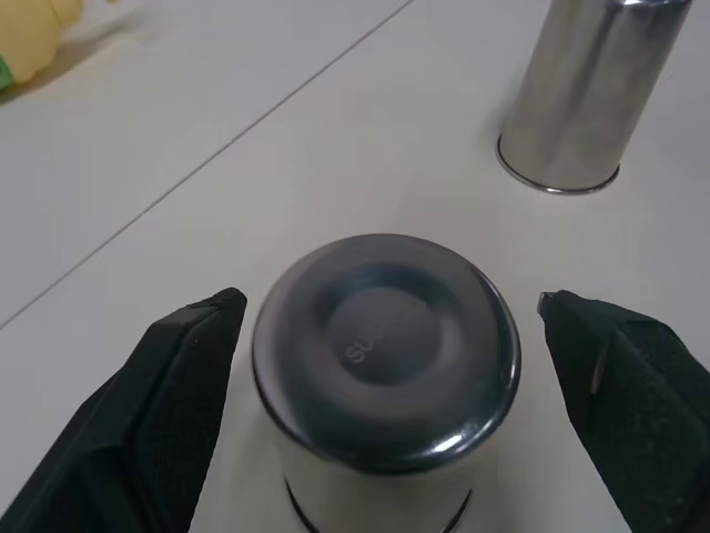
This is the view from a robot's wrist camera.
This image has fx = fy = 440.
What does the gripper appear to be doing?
Getting ready to grasp a metal cylinder

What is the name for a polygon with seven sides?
A heptagon

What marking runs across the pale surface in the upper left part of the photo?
A thin, dark, straight line runs diagonally across it.

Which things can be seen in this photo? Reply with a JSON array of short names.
["shiny metal cylinder between the gripper jaws", "second metal cylinder", "two dark gripper jaws", "yellow object with a bit of green", "white surface with a thin dark line"]

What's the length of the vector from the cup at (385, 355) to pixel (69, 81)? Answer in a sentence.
Between the cup at (385, 355) and pixel (69, 81), the distance is 31.1 centimetres.

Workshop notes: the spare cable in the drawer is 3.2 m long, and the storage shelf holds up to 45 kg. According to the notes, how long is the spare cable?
The spare cable is 3.2 m long.

